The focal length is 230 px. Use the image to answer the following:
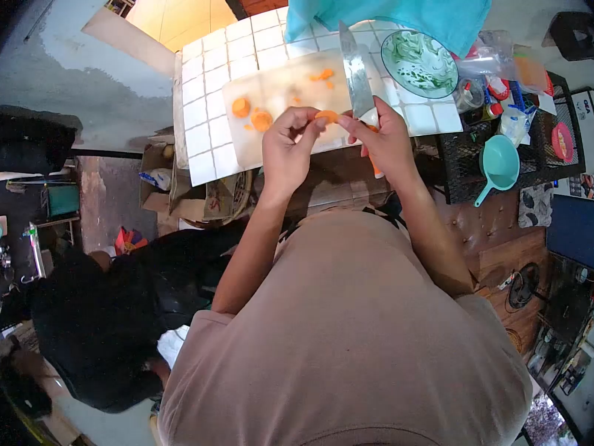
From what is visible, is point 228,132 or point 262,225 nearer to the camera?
point 262,225

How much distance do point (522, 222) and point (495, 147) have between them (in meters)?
0.706

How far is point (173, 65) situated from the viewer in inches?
20.22

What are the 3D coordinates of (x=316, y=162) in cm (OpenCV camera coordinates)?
(12.7, -40.3, 147.9)

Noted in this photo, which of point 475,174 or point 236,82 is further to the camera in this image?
point 475,174

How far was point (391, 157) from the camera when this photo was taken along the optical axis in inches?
10.85

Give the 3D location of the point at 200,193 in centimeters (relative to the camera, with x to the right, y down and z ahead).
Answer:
(-37.3, -11.2, 82.2)

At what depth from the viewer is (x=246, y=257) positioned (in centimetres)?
34.7

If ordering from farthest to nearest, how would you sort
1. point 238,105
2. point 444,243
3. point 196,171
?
1. point 196,171
2. point 238,105
3. point 444,243

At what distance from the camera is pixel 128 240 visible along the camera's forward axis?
5.251ft

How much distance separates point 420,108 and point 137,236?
204.3 cm

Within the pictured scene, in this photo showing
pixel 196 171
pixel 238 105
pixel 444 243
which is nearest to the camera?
pixel 444 243

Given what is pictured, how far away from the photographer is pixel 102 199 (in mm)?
1685

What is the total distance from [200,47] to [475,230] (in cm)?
140.4

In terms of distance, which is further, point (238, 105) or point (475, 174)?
point (475, 174)

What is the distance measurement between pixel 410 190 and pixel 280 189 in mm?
183

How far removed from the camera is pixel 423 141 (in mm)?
1083

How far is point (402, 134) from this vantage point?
0.880 ft

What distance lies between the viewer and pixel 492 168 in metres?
0.514

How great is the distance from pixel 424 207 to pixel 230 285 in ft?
1.056

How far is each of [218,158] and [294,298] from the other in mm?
434

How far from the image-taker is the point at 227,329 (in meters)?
0.246

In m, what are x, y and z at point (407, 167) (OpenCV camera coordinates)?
(0.149, -0.075, 0.275)
